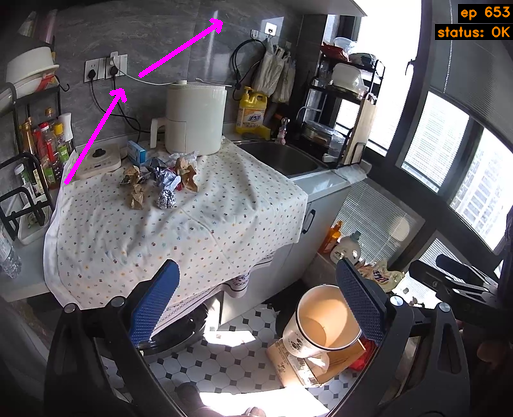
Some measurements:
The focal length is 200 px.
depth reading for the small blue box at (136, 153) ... 52.6 cm
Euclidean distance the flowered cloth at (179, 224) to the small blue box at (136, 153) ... 32.5 cm
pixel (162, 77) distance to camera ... 60.1 cm
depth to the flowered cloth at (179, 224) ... 39.4 cm
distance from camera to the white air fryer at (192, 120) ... 57.1 cm
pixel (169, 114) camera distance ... 56.0 cm
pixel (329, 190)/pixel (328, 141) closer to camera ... pixel (329, 190)
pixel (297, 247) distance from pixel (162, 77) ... 93.8 cm
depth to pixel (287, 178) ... 62.9 cm
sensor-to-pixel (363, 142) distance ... 78.1 cm
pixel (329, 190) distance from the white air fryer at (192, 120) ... 53.0 cm
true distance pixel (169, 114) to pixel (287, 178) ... 45.0 cm
